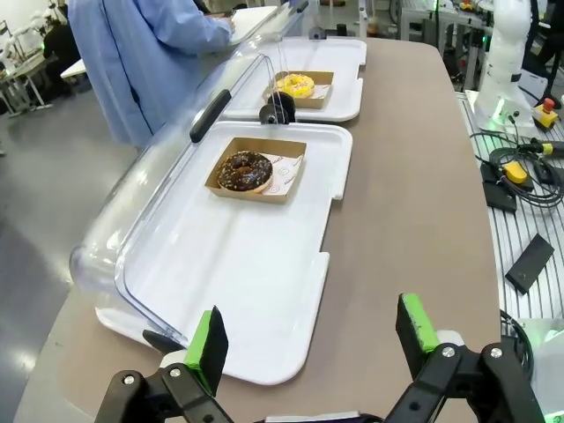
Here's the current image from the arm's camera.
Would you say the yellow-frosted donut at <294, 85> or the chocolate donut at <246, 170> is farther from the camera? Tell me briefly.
It's the yellow-frosted donut.
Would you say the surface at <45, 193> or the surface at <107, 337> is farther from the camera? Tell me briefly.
It's the surface at <45, 193>.
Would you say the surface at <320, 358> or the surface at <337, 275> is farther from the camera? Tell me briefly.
It's the surface at <337, 275>.
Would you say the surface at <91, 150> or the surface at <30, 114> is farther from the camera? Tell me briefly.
It's the surface at <30, 114>.
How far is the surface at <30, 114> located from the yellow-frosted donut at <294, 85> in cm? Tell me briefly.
Roughly 432.1cm in a straight line.
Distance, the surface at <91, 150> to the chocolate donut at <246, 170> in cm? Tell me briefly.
Best guess: 228.5cm.
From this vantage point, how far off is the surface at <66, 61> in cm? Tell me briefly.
It's roughly 282.3cm from the lens.
